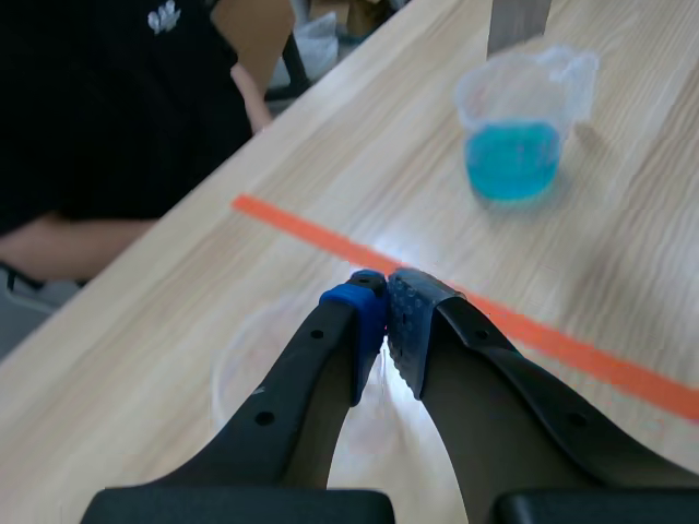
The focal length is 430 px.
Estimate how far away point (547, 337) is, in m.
0.289
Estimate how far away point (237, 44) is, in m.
1.225
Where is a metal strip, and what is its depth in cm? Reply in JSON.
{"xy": [516, 21], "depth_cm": 26.6}
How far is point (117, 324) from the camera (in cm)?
39.3
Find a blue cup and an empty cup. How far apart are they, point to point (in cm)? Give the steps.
Blue cup: pixel (513, 149), depth ≈ 31.9 cm
Empty cup: pixel (245, 359), depth ≈ 24.9 cm
Difference across the image ≈ 23.2 cm
Depth difference = 31.9 − 24.9 = 7.0 cm
Distance = √(difference across the image² + depth difference²) = √(23.2² + 7.0²) = 24.2 cm
